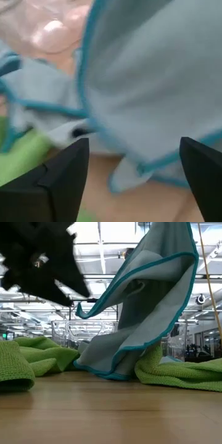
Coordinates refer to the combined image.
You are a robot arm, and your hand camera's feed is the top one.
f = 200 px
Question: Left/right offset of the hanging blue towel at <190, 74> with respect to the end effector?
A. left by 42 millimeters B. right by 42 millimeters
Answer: B

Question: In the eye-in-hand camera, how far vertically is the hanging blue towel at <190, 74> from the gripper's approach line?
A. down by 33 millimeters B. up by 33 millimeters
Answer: B

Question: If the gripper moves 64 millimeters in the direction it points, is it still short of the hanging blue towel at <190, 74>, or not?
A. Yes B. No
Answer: B

